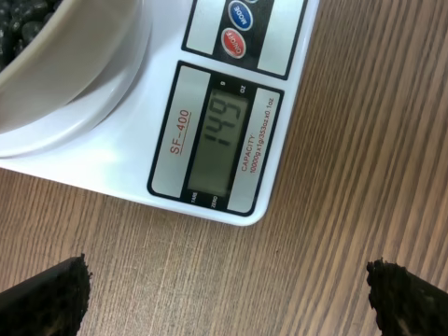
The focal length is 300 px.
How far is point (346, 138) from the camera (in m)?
0.172
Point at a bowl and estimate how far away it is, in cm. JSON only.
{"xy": [61, 62], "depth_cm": 8.0}
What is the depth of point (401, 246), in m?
0.174
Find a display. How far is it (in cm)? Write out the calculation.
Position in the image: (227, 105)
Opposite edges: (207, 192), (230, 94)
Apparent span = √((230 − 207)² + (192 − 94)²) = 101 px
True span ≈ 5.1 cm
Depth = focal length × true span / apparent span = 300 × 5.1 / 101 = 15.1 cm
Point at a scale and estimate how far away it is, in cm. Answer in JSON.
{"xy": [195, 87], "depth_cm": 15.1}
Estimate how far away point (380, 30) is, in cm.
16.9
